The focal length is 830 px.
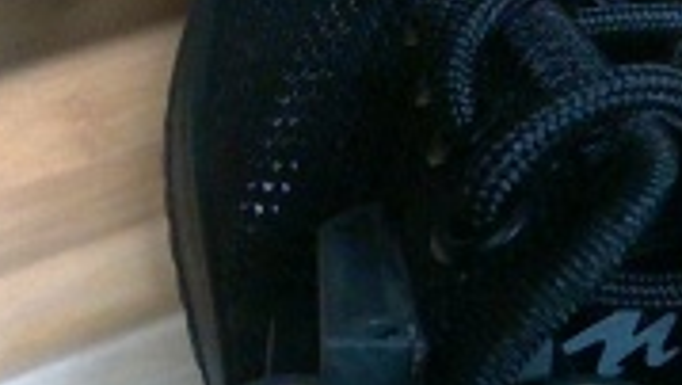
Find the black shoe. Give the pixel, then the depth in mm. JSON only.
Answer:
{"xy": [508, 78], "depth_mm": 95}

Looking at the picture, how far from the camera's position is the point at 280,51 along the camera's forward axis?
0.390ft

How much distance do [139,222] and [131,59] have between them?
5.0 cm

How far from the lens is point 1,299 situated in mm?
180

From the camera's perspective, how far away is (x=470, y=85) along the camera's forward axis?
96mm

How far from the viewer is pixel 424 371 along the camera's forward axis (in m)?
0.083

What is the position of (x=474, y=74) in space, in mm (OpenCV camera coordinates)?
(15, -13, 97)

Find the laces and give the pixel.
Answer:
(638, 116)

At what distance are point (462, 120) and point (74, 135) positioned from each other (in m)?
0.138

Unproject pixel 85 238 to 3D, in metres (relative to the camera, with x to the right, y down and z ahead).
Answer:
(-0.060, 0.011, 0.192)

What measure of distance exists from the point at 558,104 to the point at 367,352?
32 millimetres

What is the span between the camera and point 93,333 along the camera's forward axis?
185 mm

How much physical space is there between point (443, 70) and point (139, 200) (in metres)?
0.120

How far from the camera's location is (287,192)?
0.115 meters

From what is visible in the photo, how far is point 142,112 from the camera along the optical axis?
0.694 ft

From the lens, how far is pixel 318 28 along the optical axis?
115 millimetres
